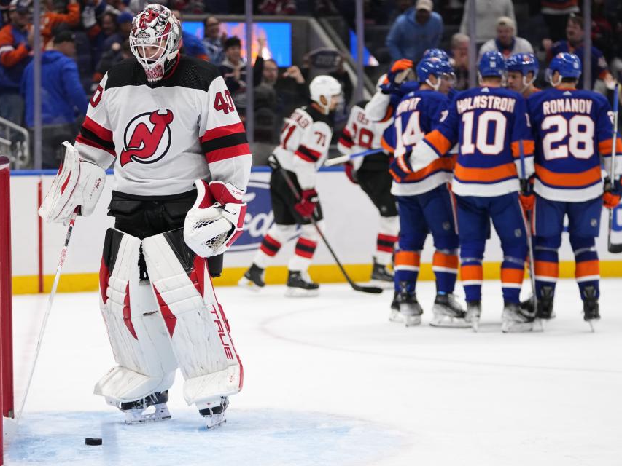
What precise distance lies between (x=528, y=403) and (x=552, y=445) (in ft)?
3.99

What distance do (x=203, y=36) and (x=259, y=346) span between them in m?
6.13

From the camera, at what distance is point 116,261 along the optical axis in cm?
637

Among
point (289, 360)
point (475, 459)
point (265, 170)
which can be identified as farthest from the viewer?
point (265, 170)

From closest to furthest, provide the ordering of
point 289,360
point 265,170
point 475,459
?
point 475,459
point 289,360
point 265,170

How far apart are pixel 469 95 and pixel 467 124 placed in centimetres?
14

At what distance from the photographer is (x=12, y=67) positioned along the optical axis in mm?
14427

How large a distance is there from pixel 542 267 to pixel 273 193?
3.88 metres

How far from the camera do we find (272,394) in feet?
24.7

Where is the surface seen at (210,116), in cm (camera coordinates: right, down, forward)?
(-30, -35, 630)

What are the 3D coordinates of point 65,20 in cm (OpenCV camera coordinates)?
(-173, -150, 1486)

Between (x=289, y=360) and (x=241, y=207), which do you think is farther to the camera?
(x=289, y=360)

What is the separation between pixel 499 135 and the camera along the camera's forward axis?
10.2m

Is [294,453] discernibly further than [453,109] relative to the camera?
No

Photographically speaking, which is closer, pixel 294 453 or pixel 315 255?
pixel 294 453

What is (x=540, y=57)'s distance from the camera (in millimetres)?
16815

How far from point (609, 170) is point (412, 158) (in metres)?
1.00

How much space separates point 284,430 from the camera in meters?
6.39

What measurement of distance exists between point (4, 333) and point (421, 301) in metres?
7.00

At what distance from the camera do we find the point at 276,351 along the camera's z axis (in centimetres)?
956

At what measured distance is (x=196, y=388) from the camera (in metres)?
6.34

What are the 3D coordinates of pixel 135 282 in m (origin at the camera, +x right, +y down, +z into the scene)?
(-0.52, 0.15, 6.29)

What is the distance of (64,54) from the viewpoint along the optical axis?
14.6m
